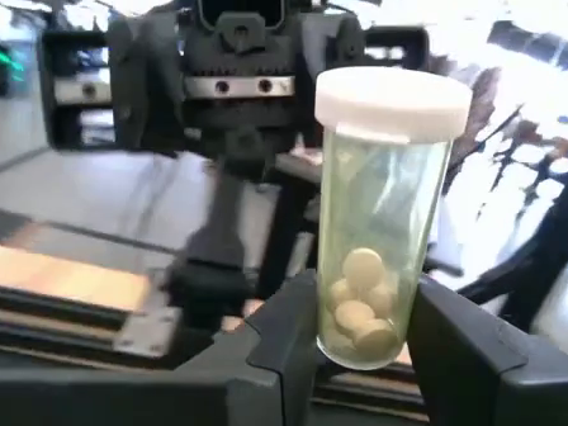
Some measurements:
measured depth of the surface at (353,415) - 47.5 centimeters
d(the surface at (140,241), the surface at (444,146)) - 246.7 centimeters
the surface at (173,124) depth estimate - 19.3 centimeters
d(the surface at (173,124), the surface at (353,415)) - 41.9 centimeters
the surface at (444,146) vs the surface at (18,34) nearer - the surface at (444,146)
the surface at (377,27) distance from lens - 20.8 centimeters
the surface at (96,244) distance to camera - 225.3 centimeters
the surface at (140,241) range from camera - 238.5 centimeters
